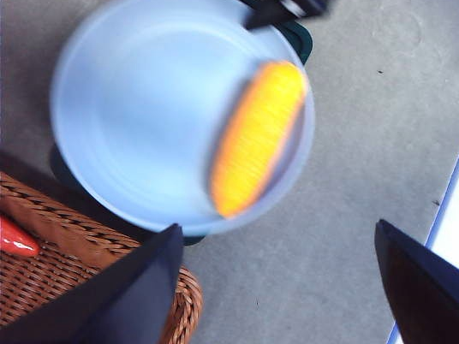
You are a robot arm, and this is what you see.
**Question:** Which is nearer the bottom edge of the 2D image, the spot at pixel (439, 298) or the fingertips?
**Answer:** the spot at pixel (439, 298)

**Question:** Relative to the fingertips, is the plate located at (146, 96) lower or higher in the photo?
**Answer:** higher

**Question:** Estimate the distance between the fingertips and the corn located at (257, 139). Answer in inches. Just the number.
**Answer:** 9.2

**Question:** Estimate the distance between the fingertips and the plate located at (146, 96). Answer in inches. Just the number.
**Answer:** 11.1

